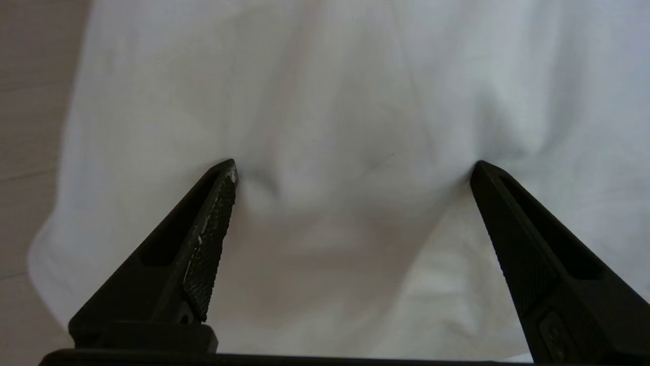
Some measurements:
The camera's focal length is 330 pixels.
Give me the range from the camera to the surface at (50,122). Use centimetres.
67.3 centimetres

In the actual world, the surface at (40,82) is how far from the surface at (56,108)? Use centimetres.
6.6 centimetres

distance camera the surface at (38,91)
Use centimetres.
68.1 centimetres

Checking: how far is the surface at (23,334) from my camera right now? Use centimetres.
61.9 centimetres

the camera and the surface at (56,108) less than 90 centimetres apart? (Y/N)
Y

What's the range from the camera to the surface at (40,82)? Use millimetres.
684 millimetres

